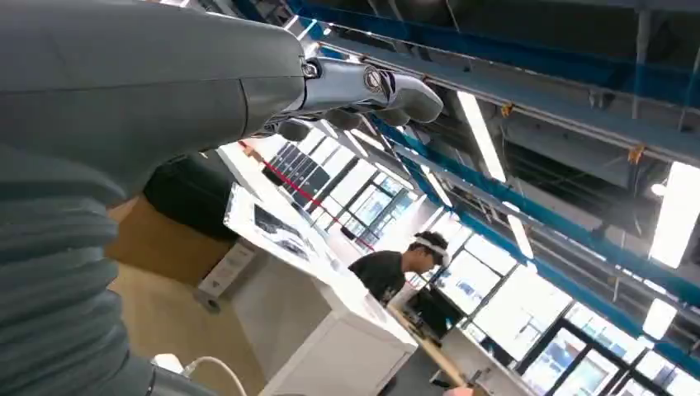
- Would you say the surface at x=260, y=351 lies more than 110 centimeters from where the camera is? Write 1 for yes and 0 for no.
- 0
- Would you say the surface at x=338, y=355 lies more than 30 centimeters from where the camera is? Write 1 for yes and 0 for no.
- 1
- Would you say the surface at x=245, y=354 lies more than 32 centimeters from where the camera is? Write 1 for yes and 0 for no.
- 1
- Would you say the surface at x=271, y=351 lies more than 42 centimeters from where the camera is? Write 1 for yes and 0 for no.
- 1
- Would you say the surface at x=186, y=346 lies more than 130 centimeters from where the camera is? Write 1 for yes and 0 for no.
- 0
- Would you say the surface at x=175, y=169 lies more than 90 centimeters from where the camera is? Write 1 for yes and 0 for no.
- 0
